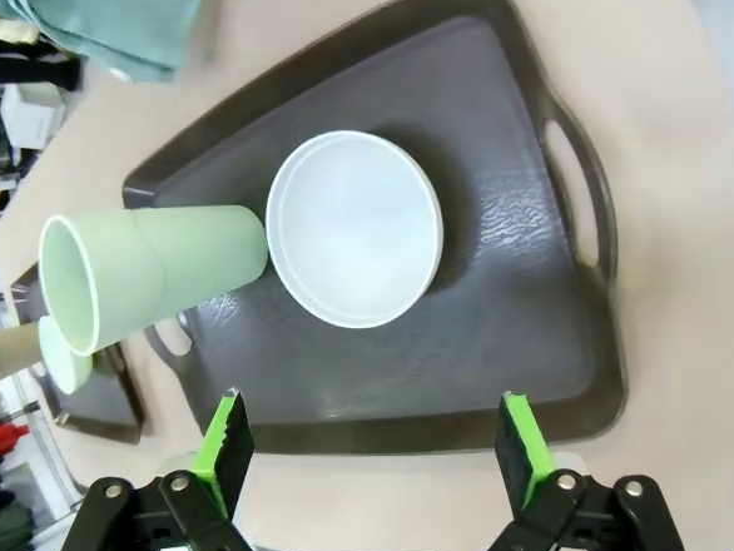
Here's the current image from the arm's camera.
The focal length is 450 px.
Measured from the camera, the closer of the point at (14, 403) and the white bowl @ (355, 228) is the white bowl @ (355, 228).
A string stretched from the white bowl @ (355, 228) to the point at (63, 516) would measure 434 cm.
From the point at (14, 403) to the point at (340, 370) it is 400 cm.
The camera sees the point at (115, 440) at a depth of 55 cm.
From the lens, the point at (526, 252) is about 26 cm away.
distance from the point at (456, 408) to the point at (583, 175) is roughly 18 cm
The estimated depth of the point at (583, 175) from the camera is 23 cm.
